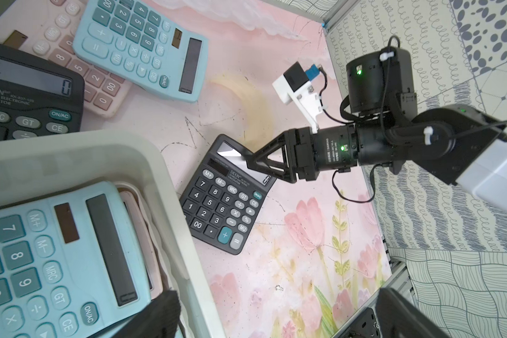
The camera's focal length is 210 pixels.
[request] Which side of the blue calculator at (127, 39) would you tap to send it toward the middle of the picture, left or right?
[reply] left
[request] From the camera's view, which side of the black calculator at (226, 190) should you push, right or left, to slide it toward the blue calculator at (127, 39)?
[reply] right
